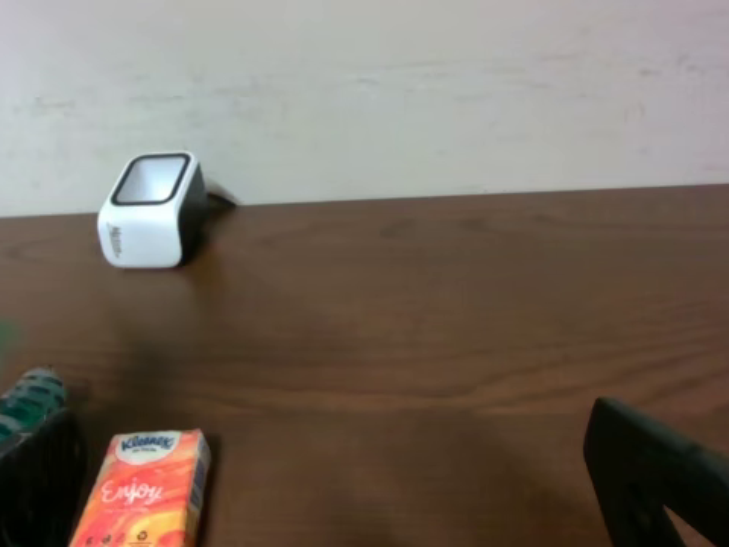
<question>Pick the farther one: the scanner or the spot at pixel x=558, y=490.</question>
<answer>The scanner.</answer>
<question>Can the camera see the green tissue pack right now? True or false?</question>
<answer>False.</answer>
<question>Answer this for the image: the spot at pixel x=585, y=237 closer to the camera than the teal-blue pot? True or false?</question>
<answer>Not found.</answer>
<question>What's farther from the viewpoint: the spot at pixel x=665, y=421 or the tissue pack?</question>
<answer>The spot at pixel x=665, y=421.</answer>
